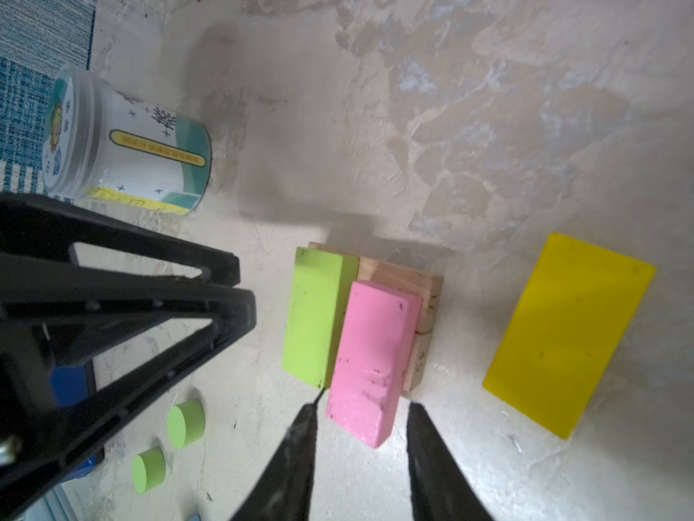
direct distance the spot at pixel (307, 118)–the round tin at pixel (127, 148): 12.7 cm
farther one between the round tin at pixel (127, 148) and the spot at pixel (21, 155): the spot at pixel (21, 155)
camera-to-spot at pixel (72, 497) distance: 41.5 cm
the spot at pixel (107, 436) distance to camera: 9.5 cm
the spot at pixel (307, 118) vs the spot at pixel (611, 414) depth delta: 9.3 cm
